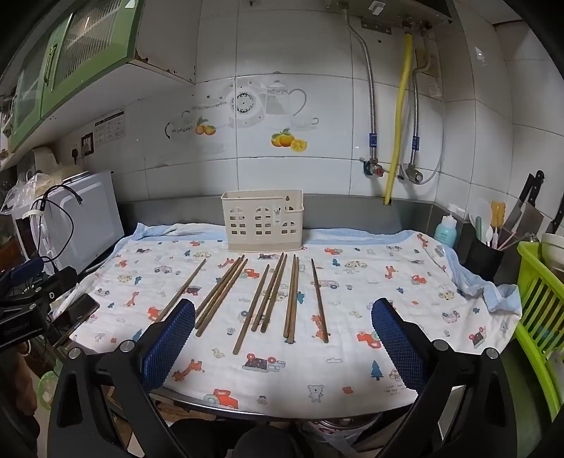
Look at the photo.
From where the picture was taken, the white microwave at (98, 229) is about 49.1 centimeters away.
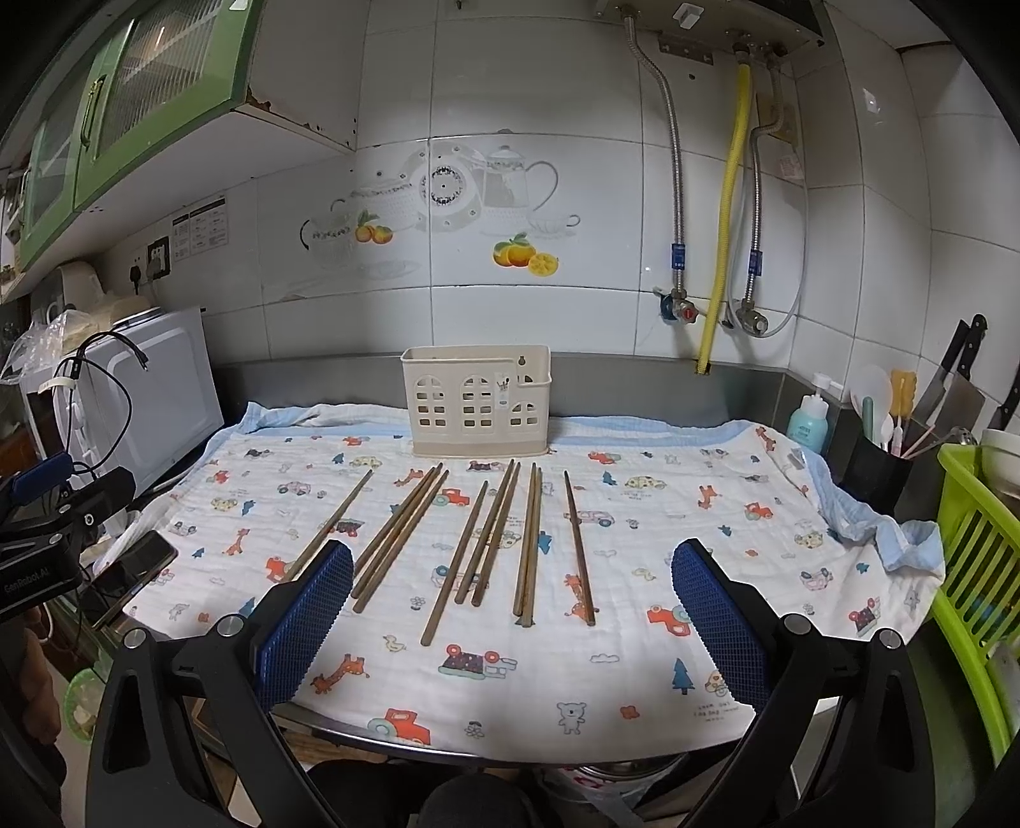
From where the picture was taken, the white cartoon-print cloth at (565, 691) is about 23.9 centimeters away.
